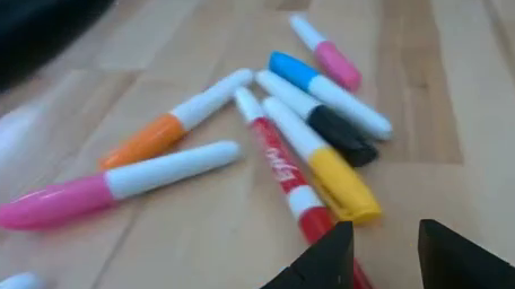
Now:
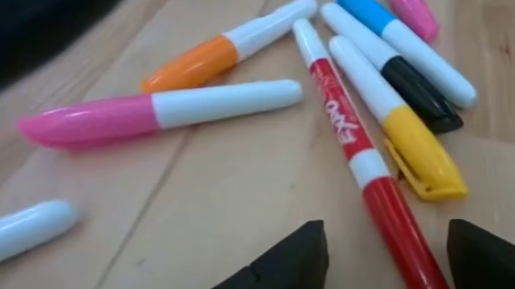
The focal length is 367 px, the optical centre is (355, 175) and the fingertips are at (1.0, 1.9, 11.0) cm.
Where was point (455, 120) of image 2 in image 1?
[370, 151]
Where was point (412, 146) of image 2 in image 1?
[333, 179]
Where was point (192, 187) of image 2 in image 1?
[145, 246]
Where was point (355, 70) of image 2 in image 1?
[284, 123]
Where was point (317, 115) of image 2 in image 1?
[255, 166]
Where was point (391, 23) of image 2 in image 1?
[314, 79]
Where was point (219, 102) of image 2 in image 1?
[168, 168]
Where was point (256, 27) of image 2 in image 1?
[198, 102]
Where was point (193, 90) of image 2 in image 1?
[145, 162]
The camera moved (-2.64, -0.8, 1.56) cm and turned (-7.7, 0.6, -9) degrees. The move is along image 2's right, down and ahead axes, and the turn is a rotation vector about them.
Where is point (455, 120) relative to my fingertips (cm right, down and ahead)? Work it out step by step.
Match in image 1: (370, 151)
Lens distortion: small
Without the rotation = (370, 151) rotated by (7.7, -0.6, 9) degrees = (374, 103)
Parallax in x = 374 - 455 = -81 px
Pixels from centre = 374 - 355 = 19 px
Depth = (focal length × move right - pixels from centre × move ahead) / parallax = (367 × (-2.64) - 19 × 1.56) / (-81) = (-968.88 - 29.64) / (-81) = -998.52 / (-81) = 12.3 cm
Right of the camera = (x - centre x) × depth / focal length = (455 - 355) × 12.3 / 367 = 3.4 cm
Down from the camera = (y - centre y) × depth / focal length = (120 - 175) × 12.3 / 367 = -1.8 cm
Offset = (right, down, depth) - fingertips = (3.4, -1.8, 12.3) - (1.0, 1.9, 11.0) = (2.4, -3.7, 1.3) cm
Between the fingers? no
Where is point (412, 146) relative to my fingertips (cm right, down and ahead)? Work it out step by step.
Match in image 1: (333, 179)
Lens distortion: small
Without the rotation = (333, 179) rotated by (7.7, -0.6, 9) degrees = (332, 126)
Parallax in x = 332 - 412 = -80 px
Pixels from centre = 332 - 355 = -23 px
Depth = (focal length × move right - pixels from centre × move ahead) / parallax = (367 × (-2.64) - (-23) × 1.56) / (-80) = (-968.88 - (-35.88)) / (-80) = -933 / (-80) = 11.7 cm
Right of the camera = (x - centre x) × depth / focal length = (412 - 355) × 11.7 / 367 = 1.8 cm
Down from the camera = (y - centre y) × depth / focal length = (146 - 175) × 11.7 / 367 = -0.9 cm
Offset = (right, down, depth) - fingertips = (1.8, -0.9, 11.7) - (1.0, 1.9, 11.0) = (0.8, -2.8, 0.7) cm
Between the fingers? no
